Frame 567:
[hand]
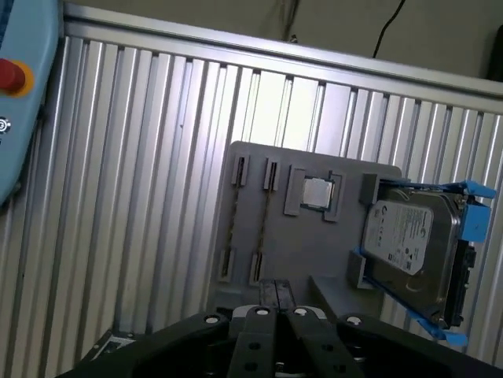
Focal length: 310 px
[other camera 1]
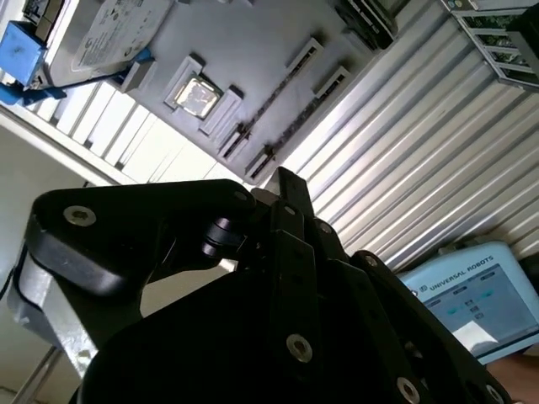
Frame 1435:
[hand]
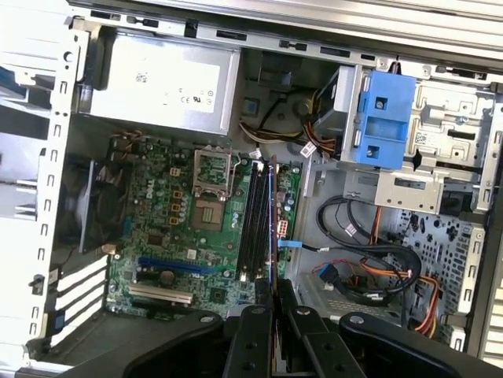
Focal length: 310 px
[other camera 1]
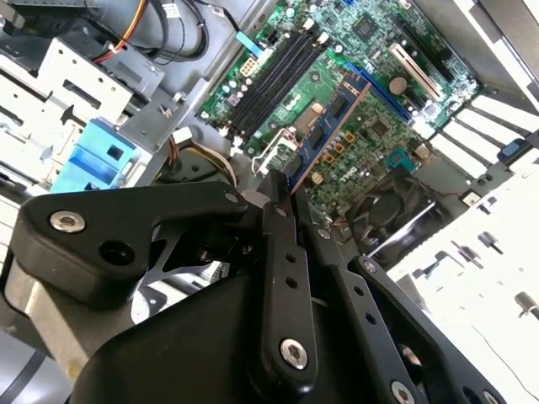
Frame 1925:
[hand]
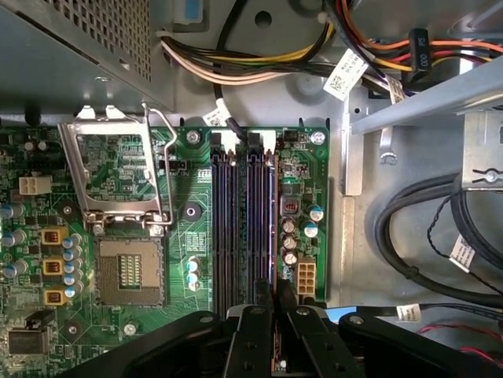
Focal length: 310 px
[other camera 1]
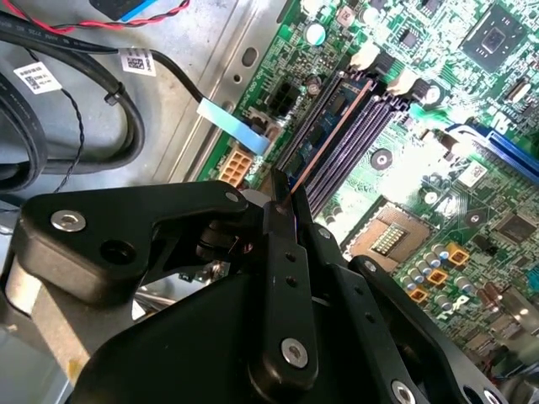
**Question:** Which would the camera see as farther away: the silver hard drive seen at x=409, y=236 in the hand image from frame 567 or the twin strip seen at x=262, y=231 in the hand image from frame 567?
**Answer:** the twin strip

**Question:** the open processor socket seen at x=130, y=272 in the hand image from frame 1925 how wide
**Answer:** I'd say 1.6 in.

